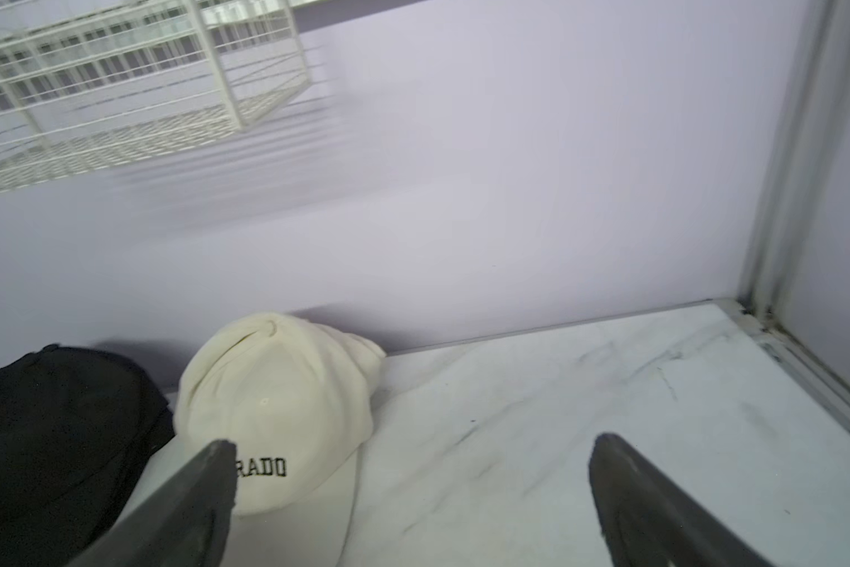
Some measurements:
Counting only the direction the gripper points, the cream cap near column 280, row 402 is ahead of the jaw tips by 6.8 in.
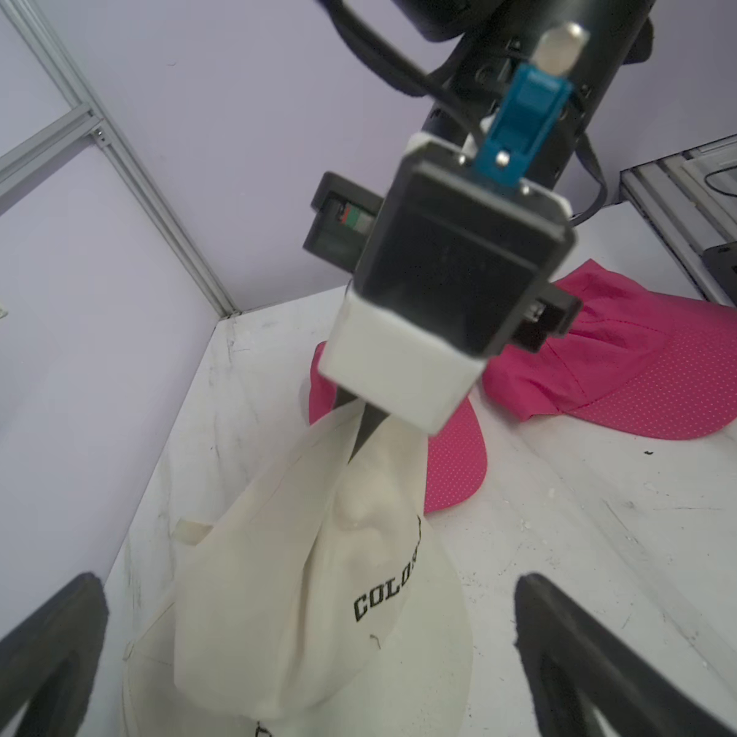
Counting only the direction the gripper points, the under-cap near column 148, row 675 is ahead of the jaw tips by 4.6 in.
